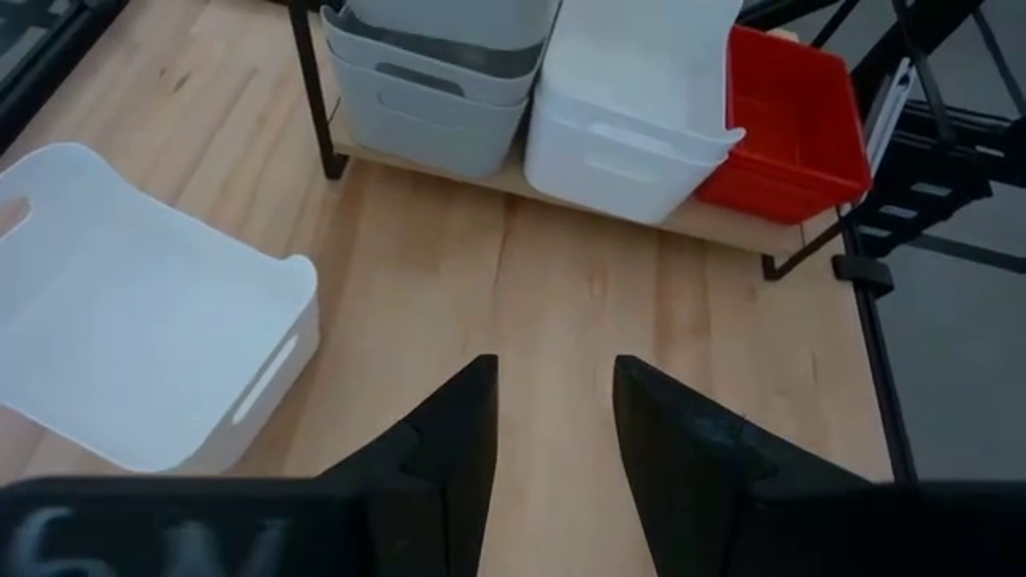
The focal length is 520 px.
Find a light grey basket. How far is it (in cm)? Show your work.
Location: (411, 121)
Endpoints: (343, 102), (510, 141)
Apparent size = sqrt((510 - 343)**2 + (141 - 102)**2) = 171 px
Physical size ~ 11.6 cm
Depth = focal length * physical size / apparent size = 520 * 11.6 / 171 = 35.3 cm
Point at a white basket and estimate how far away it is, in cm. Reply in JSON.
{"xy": [157, 319], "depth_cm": 35.2}
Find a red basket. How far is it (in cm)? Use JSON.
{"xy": [792, 173], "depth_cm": 37.9}
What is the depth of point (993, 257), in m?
1.774
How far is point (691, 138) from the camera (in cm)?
32.9
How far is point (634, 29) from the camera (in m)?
0.429
